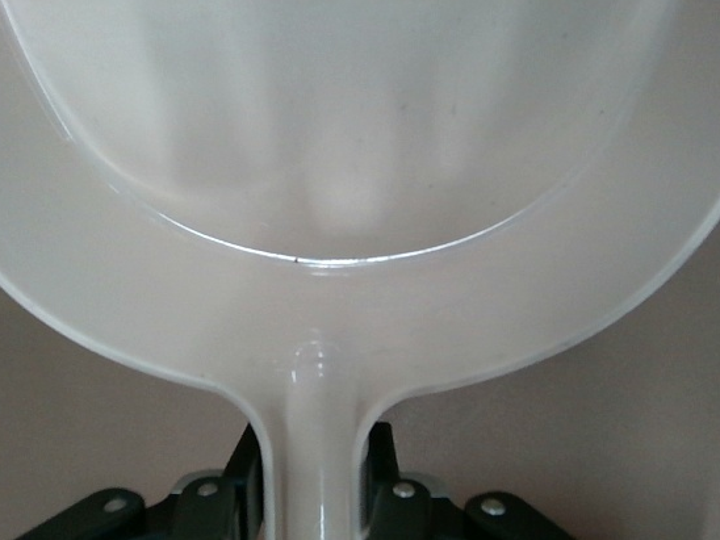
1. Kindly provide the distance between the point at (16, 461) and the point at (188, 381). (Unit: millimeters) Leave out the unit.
208
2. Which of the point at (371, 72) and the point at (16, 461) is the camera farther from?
point at (16, 461)
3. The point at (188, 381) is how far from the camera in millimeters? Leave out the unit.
130
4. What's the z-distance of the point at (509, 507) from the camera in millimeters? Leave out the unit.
108
